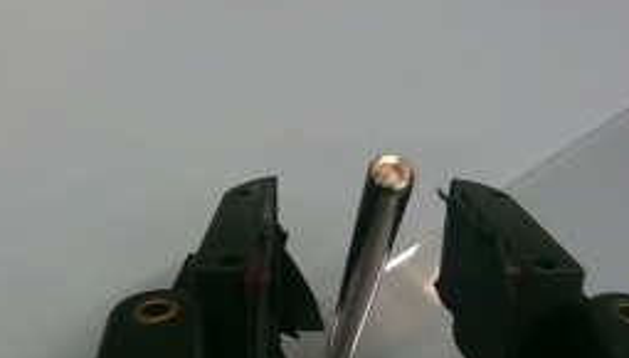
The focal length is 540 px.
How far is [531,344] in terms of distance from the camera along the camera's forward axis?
0.233 ft

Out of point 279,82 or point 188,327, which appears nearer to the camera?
point 188,327

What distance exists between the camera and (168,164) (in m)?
0.156

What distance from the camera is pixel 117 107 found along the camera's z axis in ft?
0.553

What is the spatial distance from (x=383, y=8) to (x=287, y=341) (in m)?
0.153

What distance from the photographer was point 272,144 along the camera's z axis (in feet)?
0.542

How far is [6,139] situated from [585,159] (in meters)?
0.181

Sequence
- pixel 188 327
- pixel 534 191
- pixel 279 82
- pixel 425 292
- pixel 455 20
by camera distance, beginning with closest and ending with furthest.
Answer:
pixel 188 327 < pixel 425 292 < pixel 534 191 < pixel 279 82 < pixel 455 20

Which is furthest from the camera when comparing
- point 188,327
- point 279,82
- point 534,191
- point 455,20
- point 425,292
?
point 455,20

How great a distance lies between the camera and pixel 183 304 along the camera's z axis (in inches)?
2.52

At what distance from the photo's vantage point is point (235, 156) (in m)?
0.161

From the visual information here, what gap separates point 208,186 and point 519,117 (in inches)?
4.33

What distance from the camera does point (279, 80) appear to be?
0.186 m

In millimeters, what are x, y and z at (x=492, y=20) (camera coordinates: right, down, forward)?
(74, -66, 227)

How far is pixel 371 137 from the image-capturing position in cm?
17.2

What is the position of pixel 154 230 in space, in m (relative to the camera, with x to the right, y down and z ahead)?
(-0.042, 0.014, 0.140)

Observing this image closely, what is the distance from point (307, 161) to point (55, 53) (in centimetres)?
9.5

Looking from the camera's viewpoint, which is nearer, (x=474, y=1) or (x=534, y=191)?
(x=534, y=191)

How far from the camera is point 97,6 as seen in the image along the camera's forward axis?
0.202 m

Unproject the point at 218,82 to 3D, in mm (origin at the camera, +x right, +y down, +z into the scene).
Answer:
(-32, -32, 181)

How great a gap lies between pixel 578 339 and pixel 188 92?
0.141m

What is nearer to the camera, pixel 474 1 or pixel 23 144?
pixel 23 144

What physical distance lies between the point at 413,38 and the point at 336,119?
60 mm
